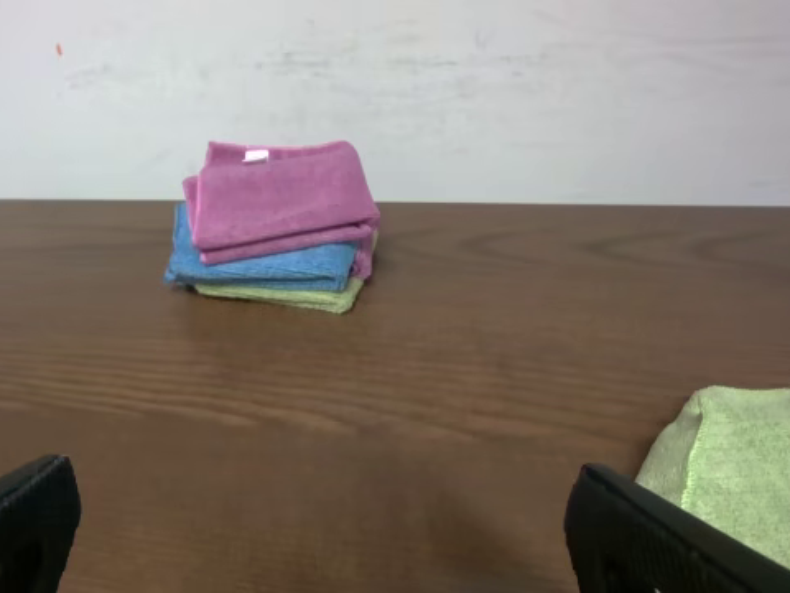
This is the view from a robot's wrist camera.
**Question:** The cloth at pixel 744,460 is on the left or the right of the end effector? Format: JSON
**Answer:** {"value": "right"}

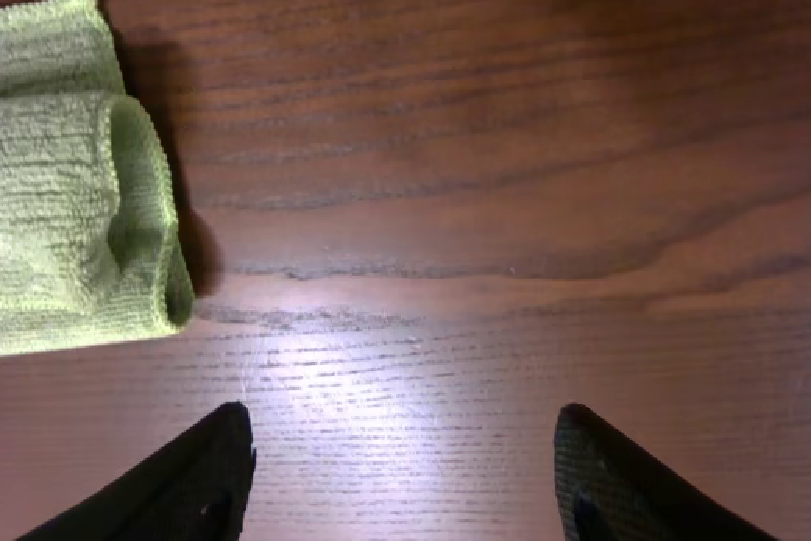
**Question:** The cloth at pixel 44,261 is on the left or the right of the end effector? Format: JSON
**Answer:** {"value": "left"}

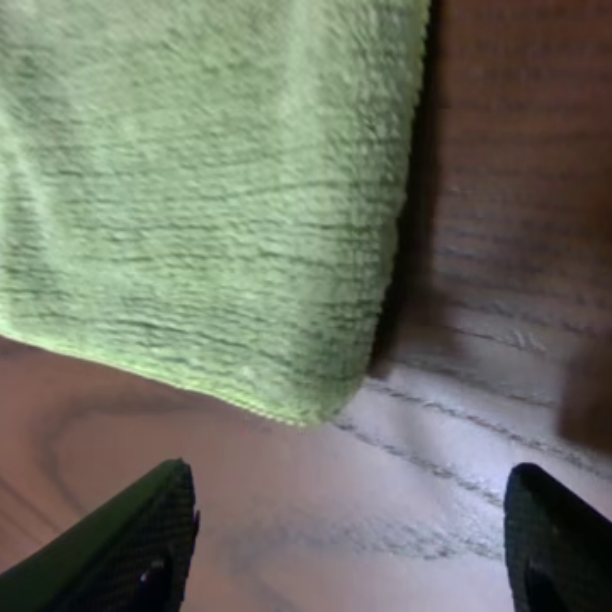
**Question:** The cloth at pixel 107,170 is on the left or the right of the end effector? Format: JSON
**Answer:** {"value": "left"}

